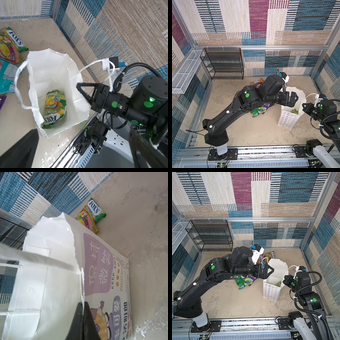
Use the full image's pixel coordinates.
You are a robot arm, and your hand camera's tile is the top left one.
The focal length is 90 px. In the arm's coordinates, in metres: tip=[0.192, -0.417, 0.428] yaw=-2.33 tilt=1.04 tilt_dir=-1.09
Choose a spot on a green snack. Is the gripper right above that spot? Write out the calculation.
Green snack: pixel (55, 107)
Spot straight below the gripper: (36, 135)
Offset right in the image ≈ 0.046 m
Offset up in the image ≈ 0.099 m
Image right, in the arm's axes = (cos(yaw), sin(yaw)) = (cos(-2.33), sin(-2.33)) = (-0.688, -0.725)
Image up, in the arm's axes = (-sin(yaw), cos(yaw)) = (0.725, -0.688)
Move = offset right · image right + offset up · image up = 0.046 · (-0.688, -0.725) + 0.099 · (0.725, -0.688) = (0.040, -0.101) m
Target = tip + move = (0.192, -0.417) + (0.040, -0.101) = (0.232, -0.518) m
Length of the move = √(0.040² + (-0.101)²) = 0.109 m
Lined up (within 0.02 m)? 0.109 ≥ 0.02, so no
